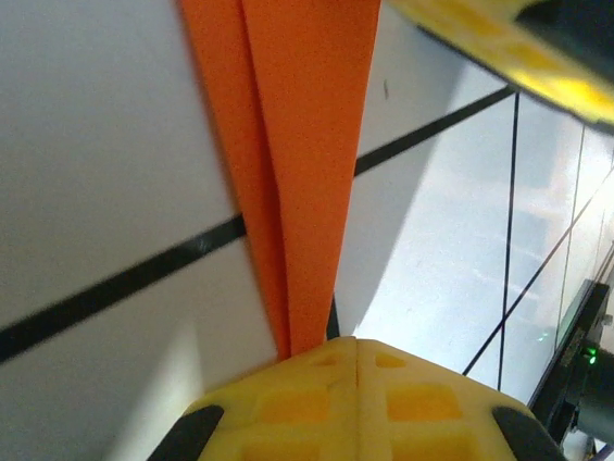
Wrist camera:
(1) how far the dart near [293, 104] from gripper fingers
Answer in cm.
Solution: 5.7 cm
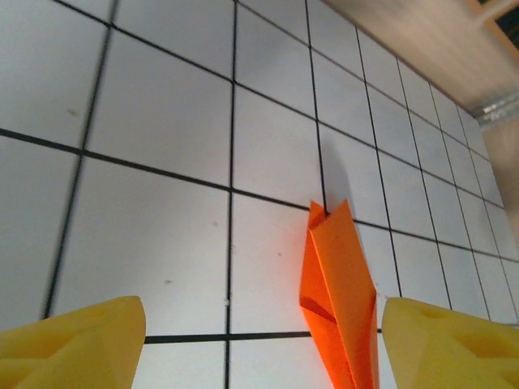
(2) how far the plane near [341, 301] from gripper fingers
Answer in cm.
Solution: 15.7 cm
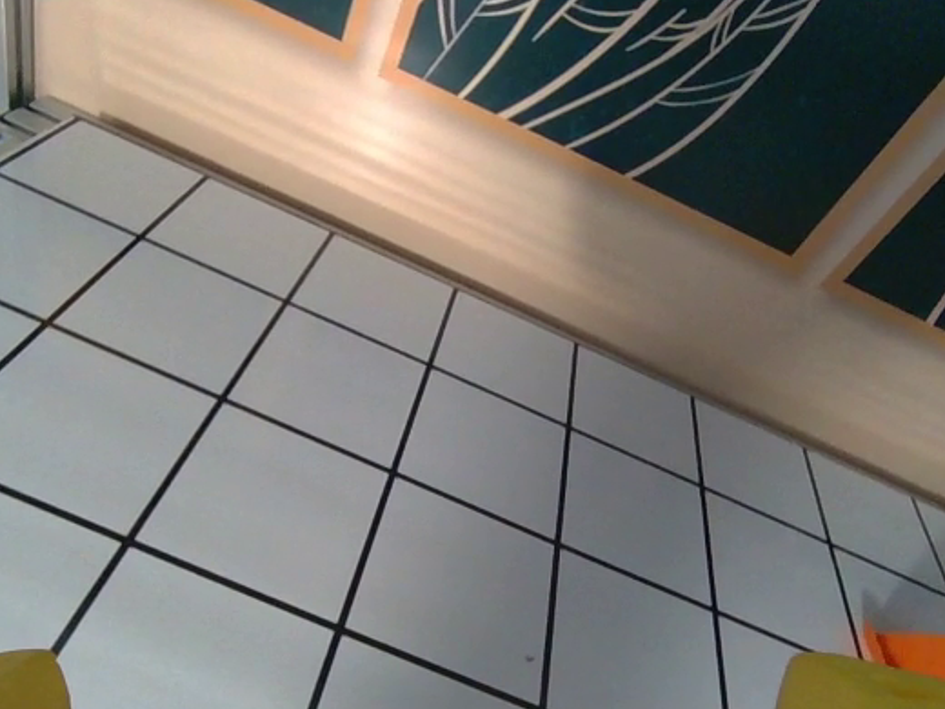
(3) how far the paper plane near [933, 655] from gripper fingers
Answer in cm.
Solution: 43.6 cm
